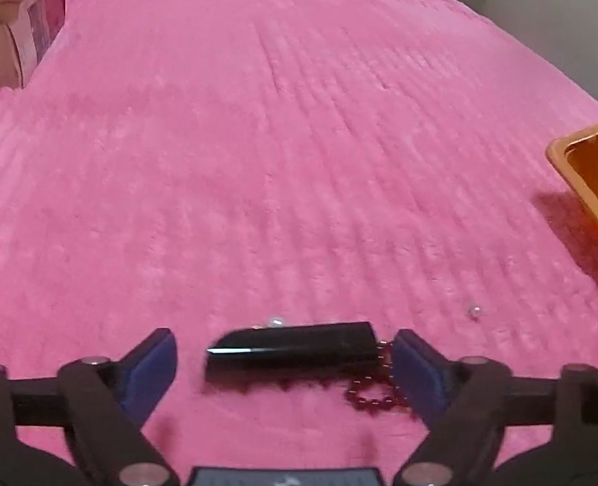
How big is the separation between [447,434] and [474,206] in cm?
26.2

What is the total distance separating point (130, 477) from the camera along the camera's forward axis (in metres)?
0.060

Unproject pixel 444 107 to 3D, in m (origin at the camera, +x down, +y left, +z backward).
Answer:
(-0.126, -0.138, -0.429)

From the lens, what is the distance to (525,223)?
304 mm

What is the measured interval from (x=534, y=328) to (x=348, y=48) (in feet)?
1.296

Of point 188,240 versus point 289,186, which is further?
point 289,186

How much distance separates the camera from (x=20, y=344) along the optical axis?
185mm

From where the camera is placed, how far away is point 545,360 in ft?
0.710

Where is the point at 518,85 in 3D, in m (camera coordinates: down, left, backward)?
(-0.188, -0.267, -0.520)

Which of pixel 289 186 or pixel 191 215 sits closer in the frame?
pixel 191 215

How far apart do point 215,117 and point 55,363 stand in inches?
9.06

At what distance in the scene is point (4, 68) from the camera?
1.159 feet

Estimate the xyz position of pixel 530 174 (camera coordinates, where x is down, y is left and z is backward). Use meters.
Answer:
(-0.054, -0.188, -0.357)

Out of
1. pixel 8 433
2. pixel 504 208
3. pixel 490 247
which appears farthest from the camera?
pixel 504 208

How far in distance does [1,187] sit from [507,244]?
0.321 meters

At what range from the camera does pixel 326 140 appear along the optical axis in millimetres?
350

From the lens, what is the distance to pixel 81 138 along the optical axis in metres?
0.312

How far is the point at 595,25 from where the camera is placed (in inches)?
49.22

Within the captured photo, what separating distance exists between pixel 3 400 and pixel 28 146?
0.278 meters

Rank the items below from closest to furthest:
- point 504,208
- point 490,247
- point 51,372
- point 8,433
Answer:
point 8,433 < point 51,372 < point 490,247 < point 504,208

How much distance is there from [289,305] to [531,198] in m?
0.213

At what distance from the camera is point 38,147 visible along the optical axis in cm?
29.9

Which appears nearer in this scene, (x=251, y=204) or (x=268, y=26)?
(x=251, y=204)
